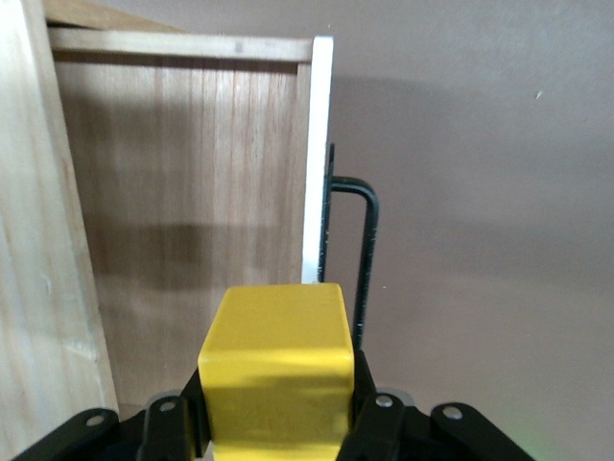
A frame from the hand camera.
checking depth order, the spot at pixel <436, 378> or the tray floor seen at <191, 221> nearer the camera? tray floor seen at <191, 221>
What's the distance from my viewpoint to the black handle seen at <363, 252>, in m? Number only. 0.238
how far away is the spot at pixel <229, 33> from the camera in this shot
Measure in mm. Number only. 334
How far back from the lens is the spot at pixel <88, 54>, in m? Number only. 0.231
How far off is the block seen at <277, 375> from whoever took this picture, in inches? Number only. 4.5
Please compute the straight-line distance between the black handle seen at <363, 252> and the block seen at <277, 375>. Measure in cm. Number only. 13.5
